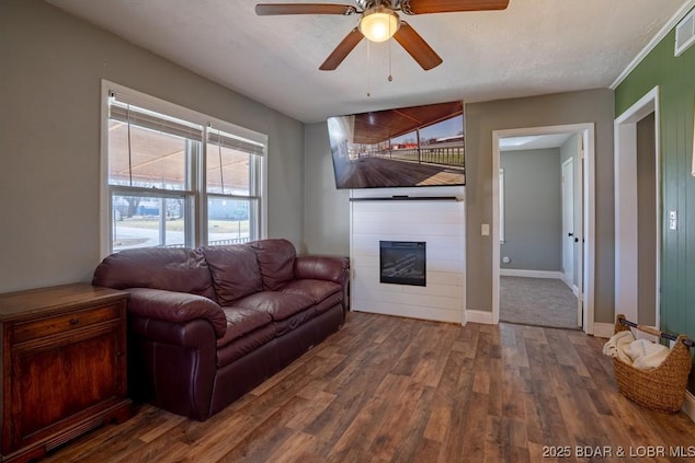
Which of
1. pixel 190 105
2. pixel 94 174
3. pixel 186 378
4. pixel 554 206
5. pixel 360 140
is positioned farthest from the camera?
pixel 554 206

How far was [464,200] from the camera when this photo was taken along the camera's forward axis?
149 inches

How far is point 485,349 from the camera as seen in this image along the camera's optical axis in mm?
3045

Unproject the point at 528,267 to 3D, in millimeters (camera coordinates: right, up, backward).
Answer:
(3674, -732, -6570)

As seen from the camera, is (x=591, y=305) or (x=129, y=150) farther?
(x=591, y=305)

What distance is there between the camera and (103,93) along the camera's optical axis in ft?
7.65

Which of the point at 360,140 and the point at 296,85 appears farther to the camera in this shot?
the point at 360,140

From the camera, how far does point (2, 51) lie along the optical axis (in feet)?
6.11

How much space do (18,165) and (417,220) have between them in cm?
349

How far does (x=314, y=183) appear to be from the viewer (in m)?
4.71

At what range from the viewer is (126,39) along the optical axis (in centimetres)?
246

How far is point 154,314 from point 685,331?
3.29 metres

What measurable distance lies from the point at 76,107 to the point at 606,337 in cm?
500

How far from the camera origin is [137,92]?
254 cm

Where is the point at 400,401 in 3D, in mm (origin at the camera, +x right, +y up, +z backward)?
(355, -1135, -2171)

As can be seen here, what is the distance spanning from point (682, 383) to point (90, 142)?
4.12 meters

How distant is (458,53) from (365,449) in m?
2.88

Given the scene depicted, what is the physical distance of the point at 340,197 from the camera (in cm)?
456

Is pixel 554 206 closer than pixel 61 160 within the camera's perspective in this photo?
No

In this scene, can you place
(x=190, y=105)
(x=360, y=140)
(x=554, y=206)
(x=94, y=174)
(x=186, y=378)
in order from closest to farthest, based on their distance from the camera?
(x=186, y=378) → (x=94, y=174) → (x=190, y=105) → (x=360, y=140) → (x=554, y=206)

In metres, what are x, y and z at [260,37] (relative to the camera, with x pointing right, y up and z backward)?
(-0.65, 1.45, -2.43)

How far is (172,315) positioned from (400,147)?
2.90 m

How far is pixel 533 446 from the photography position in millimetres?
1731
